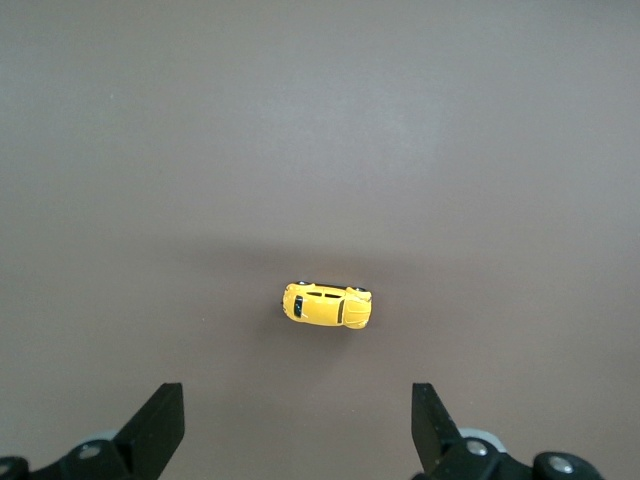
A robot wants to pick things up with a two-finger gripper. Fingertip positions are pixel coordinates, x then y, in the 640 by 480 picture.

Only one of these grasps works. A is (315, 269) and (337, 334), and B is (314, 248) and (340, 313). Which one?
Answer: A

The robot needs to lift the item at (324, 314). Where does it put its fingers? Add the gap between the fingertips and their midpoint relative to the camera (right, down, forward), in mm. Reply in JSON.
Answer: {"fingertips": [[322, 335], [332, 268]], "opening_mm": 84, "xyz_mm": [5, 70, 468]}

